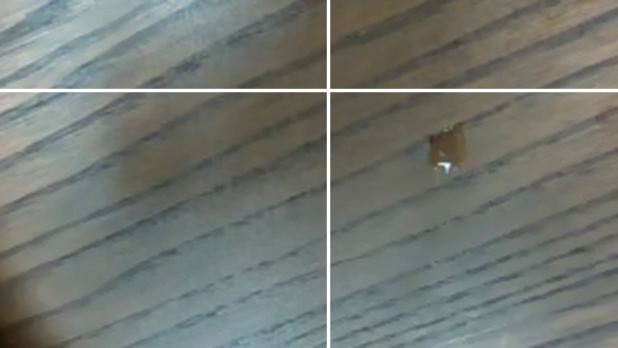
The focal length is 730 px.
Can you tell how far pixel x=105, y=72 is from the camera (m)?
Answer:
0.168 metres.
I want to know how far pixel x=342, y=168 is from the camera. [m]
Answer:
0.178 metres.
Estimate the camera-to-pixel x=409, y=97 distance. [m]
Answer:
0.173 metres.
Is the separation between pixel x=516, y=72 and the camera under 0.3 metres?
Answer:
Yes.
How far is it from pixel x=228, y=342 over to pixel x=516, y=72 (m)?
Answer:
0.099 metres.
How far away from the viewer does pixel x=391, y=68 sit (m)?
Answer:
0.170 metres.
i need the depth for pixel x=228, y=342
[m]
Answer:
0.192 metres.
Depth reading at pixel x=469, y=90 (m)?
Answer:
0.173 metres.
